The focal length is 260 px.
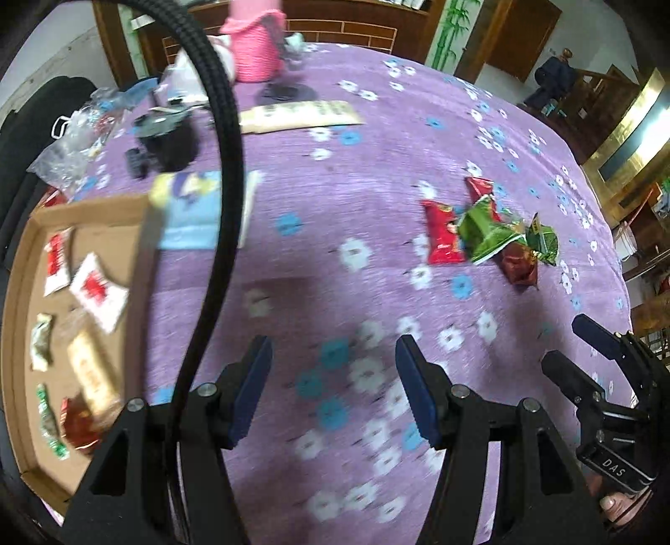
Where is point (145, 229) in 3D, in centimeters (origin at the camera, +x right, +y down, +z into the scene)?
(-13.1, -3.3, 14.4)

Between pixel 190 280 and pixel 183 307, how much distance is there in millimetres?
21

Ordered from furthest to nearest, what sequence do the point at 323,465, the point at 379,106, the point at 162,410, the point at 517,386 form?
the point at 379,106, the point at 517,386, the point at 323,465, the point at 162,410

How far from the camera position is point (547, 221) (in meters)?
0.244

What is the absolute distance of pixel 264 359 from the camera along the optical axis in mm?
100

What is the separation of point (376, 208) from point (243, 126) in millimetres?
155

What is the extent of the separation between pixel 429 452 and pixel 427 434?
0.368 ft

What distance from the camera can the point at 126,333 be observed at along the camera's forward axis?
119mm

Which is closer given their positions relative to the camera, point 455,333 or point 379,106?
point 455,333

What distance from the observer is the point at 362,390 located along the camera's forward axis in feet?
0.513

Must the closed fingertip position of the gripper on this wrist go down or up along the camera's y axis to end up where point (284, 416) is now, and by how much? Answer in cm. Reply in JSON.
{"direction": "down", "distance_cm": 5.5}

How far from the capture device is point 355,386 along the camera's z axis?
15.7 cm

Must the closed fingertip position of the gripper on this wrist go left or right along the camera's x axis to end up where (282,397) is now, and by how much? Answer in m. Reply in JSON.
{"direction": "left", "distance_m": 0.031}

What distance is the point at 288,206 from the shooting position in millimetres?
201

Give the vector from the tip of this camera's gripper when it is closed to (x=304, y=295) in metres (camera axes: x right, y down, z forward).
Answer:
(-0.019, -0.022, 0.045)

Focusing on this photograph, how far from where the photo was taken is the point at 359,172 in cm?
22.2

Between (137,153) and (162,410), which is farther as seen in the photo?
(137,153)

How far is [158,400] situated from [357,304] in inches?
6.38

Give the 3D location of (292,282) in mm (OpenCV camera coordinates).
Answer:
(-27, 4, 178)

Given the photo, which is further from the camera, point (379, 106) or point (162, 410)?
point (379, 106)

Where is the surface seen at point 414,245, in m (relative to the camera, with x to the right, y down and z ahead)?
(0.066, -0.025, 0.200)

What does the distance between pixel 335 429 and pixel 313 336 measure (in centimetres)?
6.4

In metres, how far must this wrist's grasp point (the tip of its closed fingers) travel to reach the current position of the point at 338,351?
0.037

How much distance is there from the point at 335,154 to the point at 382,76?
214mm

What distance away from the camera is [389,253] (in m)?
0.194

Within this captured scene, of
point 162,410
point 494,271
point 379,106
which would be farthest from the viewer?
point 379,106

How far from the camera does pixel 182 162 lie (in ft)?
0.669
